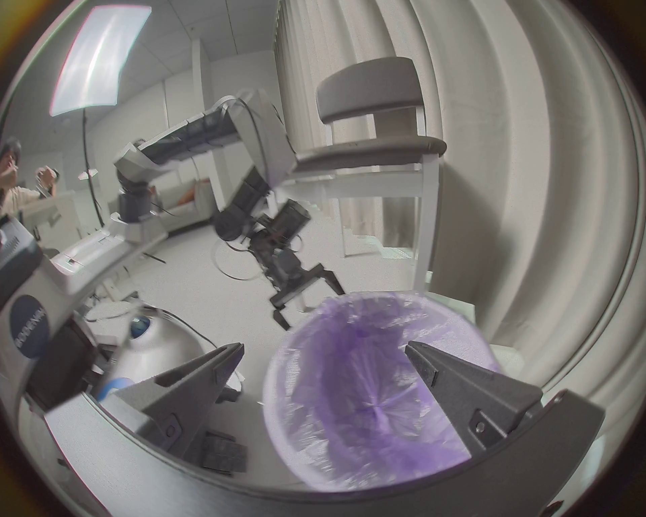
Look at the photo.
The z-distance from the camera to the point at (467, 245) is 37.4 cm.
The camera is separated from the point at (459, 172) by 31.2 cm.
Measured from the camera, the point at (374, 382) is 21.3 cm away.
